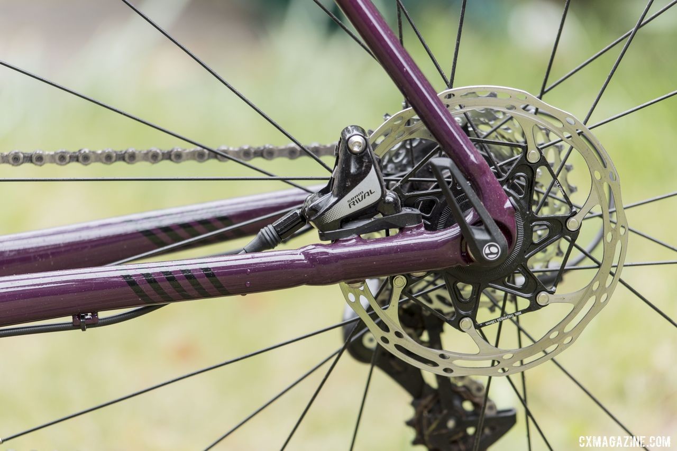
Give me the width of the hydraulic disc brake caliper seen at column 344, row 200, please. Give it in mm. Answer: 47mm
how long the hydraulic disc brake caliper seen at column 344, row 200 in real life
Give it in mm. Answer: 82mm
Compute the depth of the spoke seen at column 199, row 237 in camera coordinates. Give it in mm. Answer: 678mm
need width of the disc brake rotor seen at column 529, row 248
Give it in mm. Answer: 151mm
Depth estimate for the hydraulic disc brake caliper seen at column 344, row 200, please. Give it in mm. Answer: 605mm
